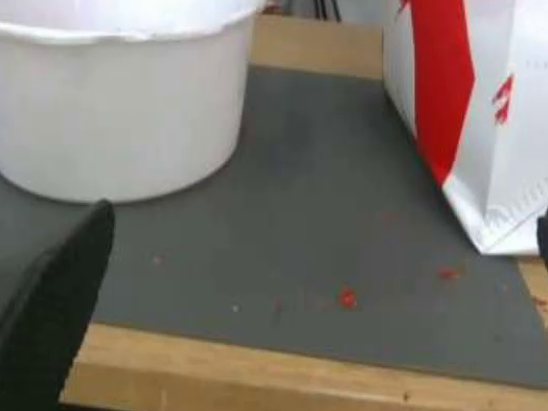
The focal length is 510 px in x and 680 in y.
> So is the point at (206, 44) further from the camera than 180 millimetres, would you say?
yes
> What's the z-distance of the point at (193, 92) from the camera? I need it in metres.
Looks like 0.328 metres.
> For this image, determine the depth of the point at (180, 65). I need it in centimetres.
Looks like 31.1 centimetres.
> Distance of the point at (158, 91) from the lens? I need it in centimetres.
Approximately 31.2 centimetres.
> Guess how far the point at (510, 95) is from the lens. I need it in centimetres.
29.7 centimetres or so.
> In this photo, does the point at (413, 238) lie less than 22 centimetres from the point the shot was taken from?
no
